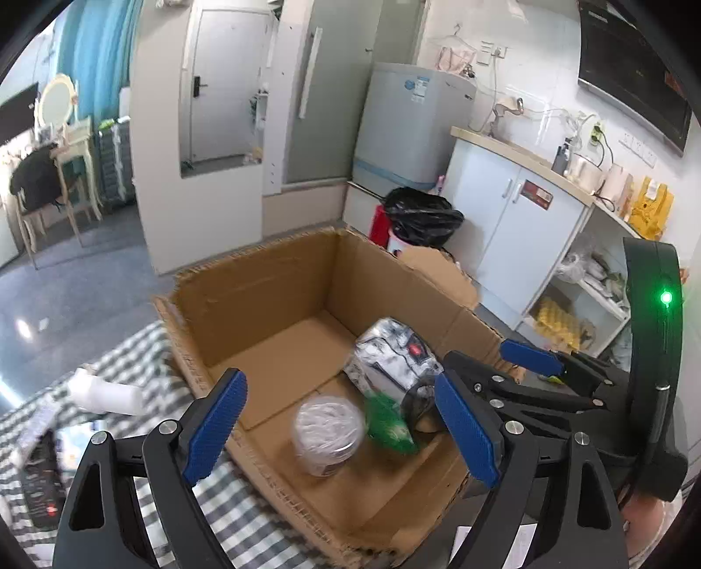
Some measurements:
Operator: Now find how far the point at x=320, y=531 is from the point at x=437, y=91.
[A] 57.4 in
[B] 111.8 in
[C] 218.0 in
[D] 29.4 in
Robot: A
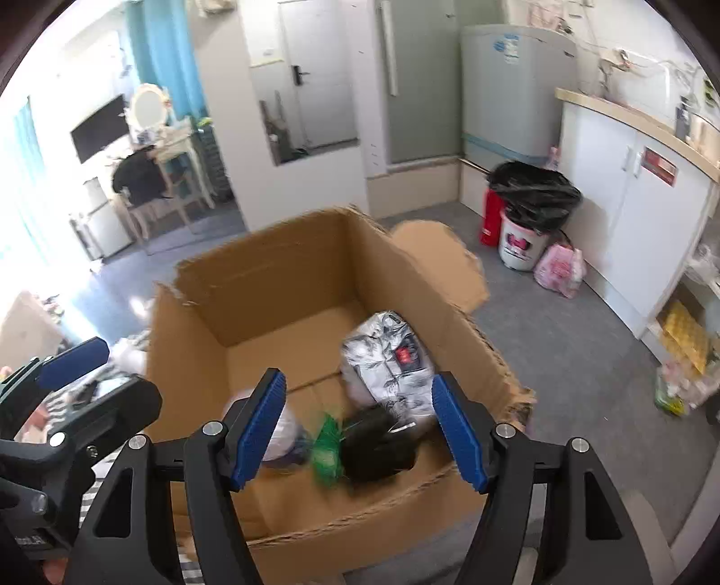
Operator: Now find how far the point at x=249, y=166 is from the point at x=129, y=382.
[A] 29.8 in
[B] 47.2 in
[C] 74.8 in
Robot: B
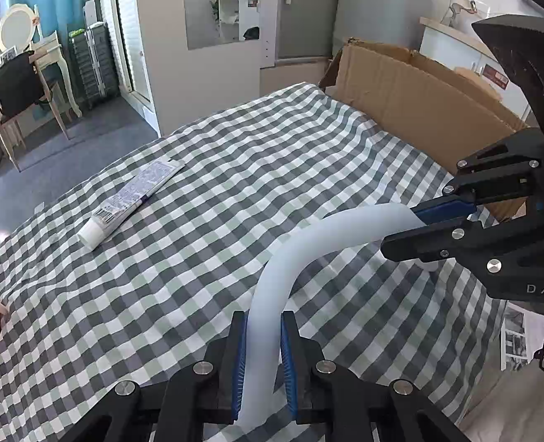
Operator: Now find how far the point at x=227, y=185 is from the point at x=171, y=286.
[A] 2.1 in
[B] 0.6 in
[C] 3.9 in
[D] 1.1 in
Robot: C
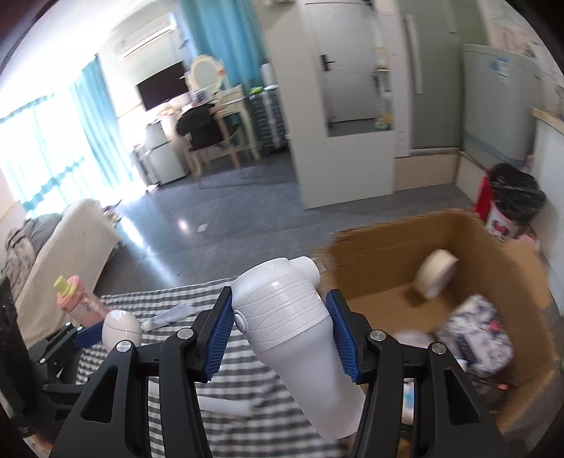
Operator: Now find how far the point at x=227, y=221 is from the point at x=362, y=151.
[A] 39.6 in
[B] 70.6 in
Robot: A
